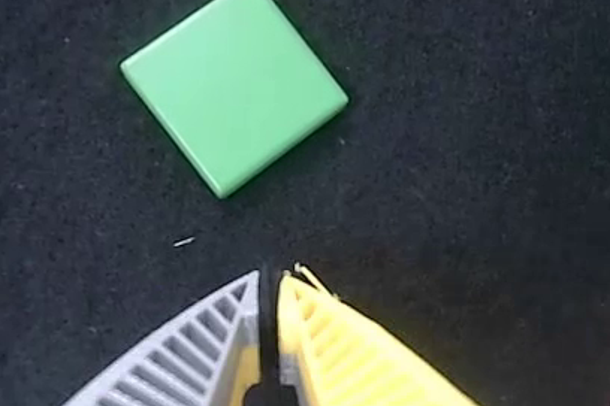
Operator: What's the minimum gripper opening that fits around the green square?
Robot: 3.5 cm
